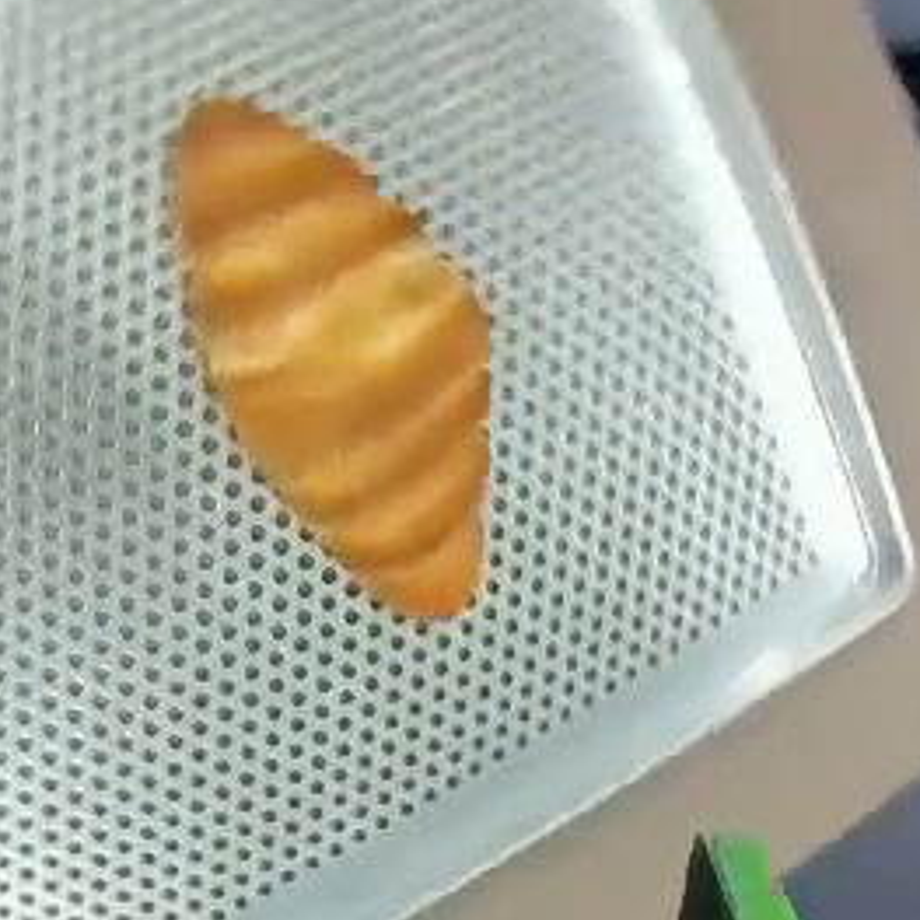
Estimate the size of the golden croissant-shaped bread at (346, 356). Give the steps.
Real size ≈ 12.4 cm
Edges: (173, 145), (482, 521)
Size in pixels = sqrt((482 - 173)^2 + (521 - 145)^2) = 487 px
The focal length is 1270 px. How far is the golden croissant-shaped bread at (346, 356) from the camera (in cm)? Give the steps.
Distance from the camera = focal length * real size / size in pixels = 1270 * 12.4 / 487 = 32.3 cm
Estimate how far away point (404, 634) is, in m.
0.362
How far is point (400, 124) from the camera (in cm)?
33.6
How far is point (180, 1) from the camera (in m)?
0.316
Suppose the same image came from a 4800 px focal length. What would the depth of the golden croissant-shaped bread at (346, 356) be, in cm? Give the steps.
Distance from the camera = focal length * real size / size in pixels = 4800 * 12.4 / 487 = 122.2 cm
